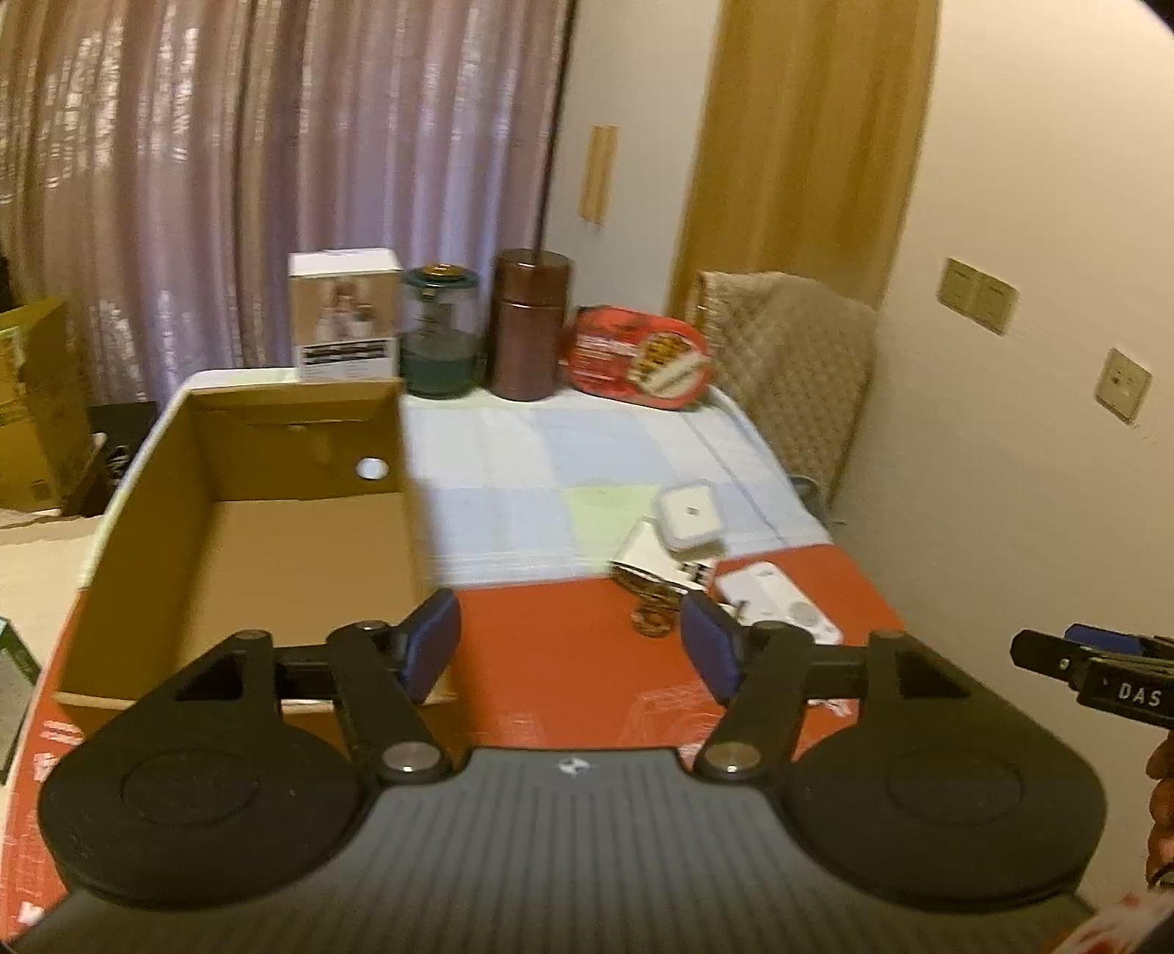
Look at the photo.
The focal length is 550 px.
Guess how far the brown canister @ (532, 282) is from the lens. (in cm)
67.1 cm
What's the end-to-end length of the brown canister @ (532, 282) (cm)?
20.2 cm
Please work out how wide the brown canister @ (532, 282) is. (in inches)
3.8 in
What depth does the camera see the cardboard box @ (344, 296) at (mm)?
586 mm
